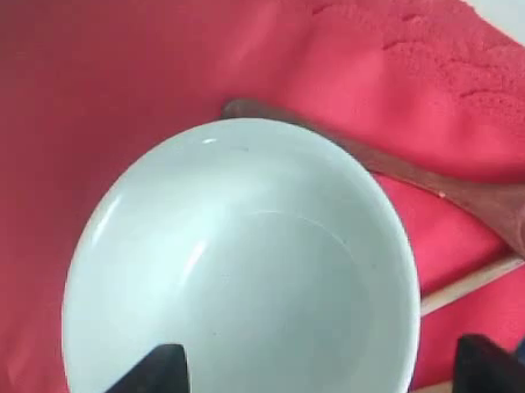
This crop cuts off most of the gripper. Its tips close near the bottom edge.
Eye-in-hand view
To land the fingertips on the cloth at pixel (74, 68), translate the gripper 11.2 cm left, 4.7 cm up and 18.4 cm forward.
